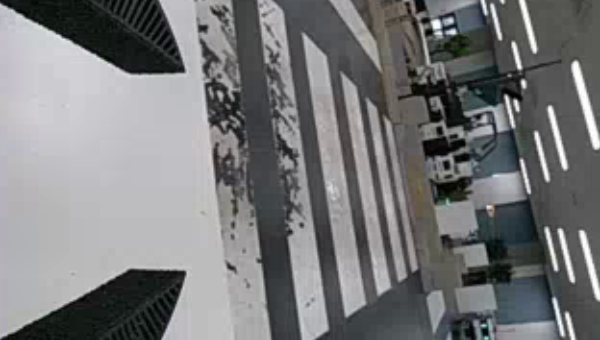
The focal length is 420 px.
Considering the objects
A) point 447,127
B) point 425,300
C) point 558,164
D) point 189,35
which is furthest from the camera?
point 447,127

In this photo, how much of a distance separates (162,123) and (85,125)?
104mm

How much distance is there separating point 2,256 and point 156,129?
21.0 centimetres

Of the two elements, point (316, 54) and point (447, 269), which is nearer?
point (316, 54)

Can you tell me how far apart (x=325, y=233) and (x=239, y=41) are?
1414 mm

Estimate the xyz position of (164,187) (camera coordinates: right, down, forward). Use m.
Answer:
(-0.150, 0.019, 0.476)

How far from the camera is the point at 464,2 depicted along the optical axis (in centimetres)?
1406.5

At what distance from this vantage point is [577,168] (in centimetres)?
661.1

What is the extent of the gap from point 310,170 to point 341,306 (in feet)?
3.243

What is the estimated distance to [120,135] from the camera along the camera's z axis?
17.16 inches

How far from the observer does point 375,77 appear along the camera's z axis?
6021 millimetres

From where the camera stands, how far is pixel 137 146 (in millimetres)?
454

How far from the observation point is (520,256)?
1304.2 centimetres

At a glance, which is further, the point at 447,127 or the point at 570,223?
the point at 447,127

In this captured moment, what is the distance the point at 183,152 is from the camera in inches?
20.42

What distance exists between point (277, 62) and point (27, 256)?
2.607m

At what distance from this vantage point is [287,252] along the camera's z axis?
236.7 cm

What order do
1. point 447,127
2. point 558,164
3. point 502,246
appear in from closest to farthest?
point 558,164 → point 447,127 → point 502,246

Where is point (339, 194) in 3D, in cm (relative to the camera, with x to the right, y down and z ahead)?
(32.7, 20.4, 340.1)

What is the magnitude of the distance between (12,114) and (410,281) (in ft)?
17.848

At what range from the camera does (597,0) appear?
14.389 feet

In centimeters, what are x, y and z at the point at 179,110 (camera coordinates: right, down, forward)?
(-14.8, -7.4, 52.8)

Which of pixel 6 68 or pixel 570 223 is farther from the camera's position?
pixel 570 223
